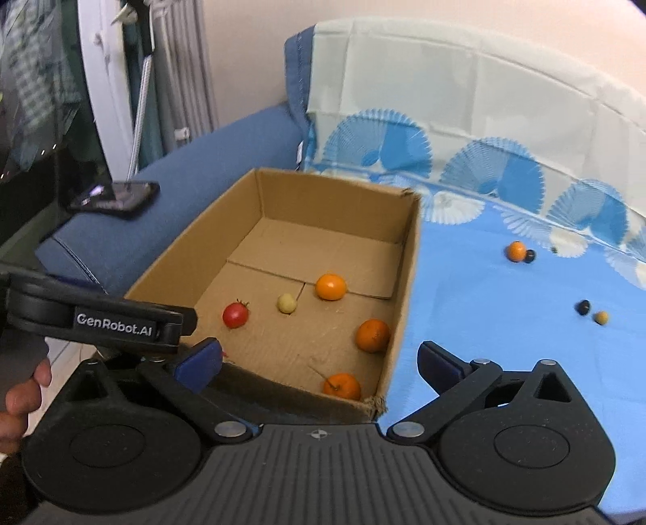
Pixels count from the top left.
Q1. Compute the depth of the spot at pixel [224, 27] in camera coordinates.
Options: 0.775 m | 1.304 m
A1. 0.775 m

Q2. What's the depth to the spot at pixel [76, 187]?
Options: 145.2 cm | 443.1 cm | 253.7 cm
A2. 145.2 cm

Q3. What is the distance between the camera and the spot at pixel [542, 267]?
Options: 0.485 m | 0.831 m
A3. 0.485 m

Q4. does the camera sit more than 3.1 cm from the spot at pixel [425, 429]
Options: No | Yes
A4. Yes

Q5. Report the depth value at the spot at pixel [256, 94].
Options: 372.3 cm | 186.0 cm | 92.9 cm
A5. 92.9 cm

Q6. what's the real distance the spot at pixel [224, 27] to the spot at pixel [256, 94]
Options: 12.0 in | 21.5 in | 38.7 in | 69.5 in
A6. 12.0 in

